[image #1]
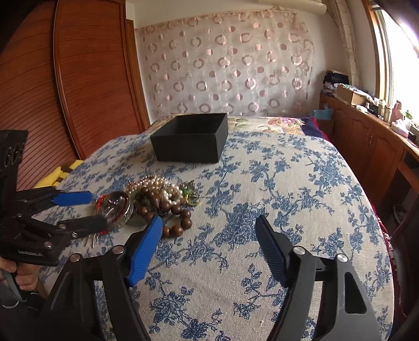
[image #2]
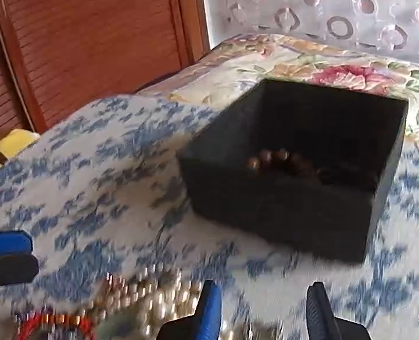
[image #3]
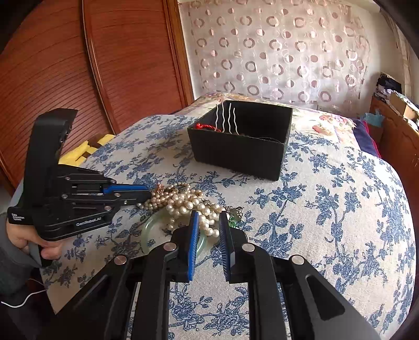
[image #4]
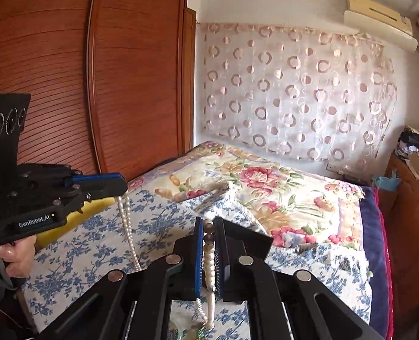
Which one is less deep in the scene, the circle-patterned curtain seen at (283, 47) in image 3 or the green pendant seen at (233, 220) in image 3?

green pendant

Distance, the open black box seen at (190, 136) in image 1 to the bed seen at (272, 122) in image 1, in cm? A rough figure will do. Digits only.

117

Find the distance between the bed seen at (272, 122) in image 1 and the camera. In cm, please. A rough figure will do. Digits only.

122

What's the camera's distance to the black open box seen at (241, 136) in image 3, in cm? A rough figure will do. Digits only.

17

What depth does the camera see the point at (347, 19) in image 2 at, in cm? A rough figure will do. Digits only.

182

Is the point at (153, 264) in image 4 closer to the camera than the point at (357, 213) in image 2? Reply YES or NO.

YES

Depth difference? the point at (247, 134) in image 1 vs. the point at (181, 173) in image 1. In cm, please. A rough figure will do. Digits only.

10

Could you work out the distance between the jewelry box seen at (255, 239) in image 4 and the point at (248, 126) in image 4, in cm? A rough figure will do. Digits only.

194

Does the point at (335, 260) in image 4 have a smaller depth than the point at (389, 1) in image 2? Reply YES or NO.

YES

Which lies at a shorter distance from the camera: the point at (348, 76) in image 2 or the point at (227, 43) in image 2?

point at (348, 76) in image 2

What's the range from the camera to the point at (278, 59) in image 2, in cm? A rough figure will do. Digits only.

128

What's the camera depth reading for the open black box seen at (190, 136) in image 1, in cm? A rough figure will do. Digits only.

26

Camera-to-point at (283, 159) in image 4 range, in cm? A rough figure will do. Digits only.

203

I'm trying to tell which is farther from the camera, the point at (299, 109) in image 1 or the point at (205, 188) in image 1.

point at (299, 109) in image 1

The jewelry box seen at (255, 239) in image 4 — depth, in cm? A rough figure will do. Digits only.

33

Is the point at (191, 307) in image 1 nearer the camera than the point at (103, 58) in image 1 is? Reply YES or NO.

YES

